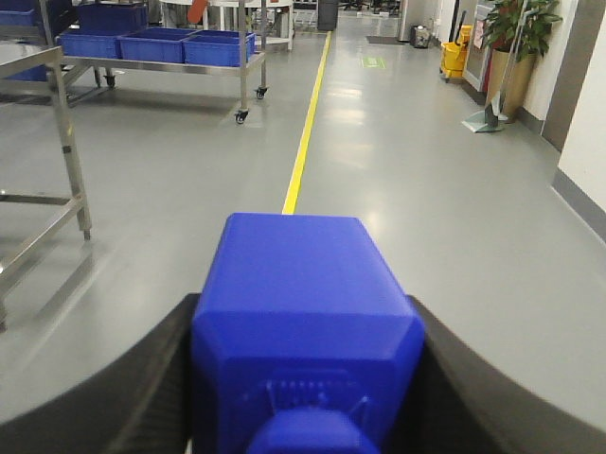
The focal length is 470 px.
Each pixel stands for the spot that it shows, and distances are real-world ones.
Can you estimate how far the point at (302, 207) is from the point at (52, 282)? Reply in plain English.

The segment joining the point at (52, 282) and the point at (302, 207) has a length of 112.5 centimeters.

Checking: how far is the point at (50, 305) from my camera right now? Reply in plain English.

Looking through the camera, the point at (50, 305) is about 161.4 centimeters away.

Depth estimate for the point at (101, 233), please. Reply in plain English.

The estimated depth of the point at (101, 233) from the camera is 204.8 centimeters.

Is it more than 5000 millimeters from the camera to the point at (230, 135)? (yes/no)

no

